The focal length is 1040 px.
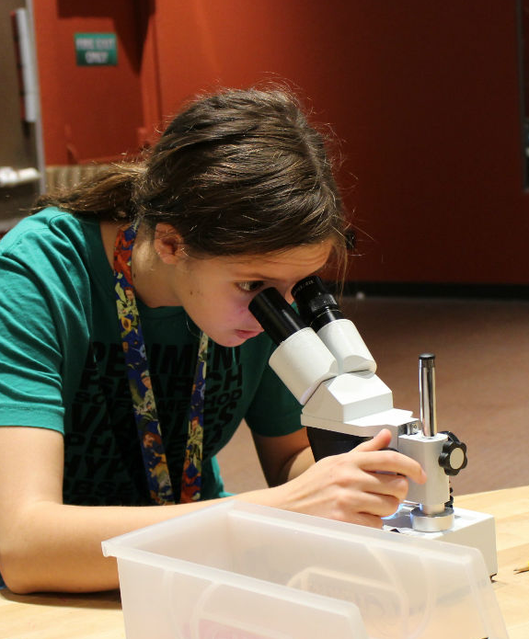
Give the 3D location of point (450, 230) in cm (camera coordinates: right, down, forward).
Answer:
(120, -58, 677)

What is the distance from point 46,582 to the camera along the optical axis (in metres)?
1.18

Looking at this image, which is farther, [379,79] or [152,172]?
[379,79]

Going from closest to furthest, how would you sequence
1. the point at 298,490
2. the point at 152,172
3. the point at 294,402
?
the point at 298,490 → the point at 152,172 → the point at 294,402

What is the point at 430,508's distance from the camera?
3.64ft

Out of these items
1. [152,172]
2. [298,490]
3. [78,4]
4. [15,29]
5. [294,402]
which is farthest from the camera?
[78,4]

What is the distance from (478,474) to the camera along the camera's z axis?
3715 millimetres

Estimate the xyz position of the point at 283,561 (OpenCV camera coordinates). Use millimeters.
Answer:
(18, 230, 983)

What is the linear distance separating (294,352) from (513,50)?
5.68 metres

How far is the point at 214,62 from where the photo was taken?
6.42m

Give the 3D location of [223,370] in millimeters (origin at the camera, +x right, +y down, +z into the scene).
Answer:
(-61, 74, 1527)

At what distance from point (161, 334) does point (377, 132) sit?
559 centimetres

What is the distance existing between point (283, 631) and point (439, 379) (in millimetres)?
4282

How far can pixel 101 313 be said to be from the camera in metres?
1.45

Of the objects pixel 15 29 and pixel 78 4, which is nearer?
pixel 15 29

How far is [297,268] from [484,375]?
3.89 meters

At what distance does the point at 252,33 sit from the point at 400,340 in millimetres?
2124

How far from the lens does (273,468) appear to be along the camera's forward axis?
5.44 feet

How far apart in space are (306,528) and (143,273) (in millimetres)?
581

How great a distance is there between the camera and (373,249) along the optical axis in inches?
276

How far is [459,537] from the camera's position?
1.11 m

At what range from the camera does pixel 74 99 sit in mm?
5861

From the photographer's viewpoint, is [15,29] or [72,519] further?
[15,29]
